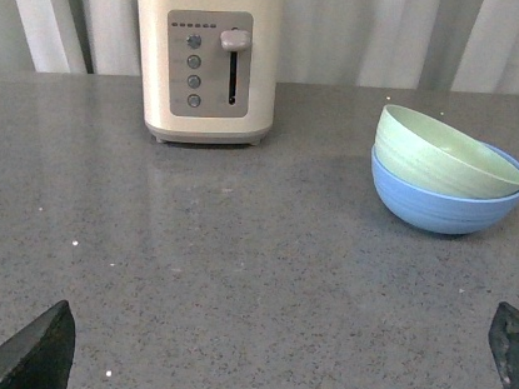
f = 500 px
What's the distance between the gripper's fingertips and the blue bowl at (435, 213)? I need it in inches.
~13.8 inches
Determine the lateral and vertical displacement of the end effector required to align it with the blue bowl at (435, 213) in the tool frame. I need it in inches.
right by 6.4 inches; down by 5.4 inches
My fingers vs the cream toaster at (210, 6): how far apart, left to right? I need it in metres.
left by 0.028 metres
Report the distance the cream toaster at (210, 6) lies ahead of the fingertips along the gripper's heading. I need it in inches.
~17.5 inches
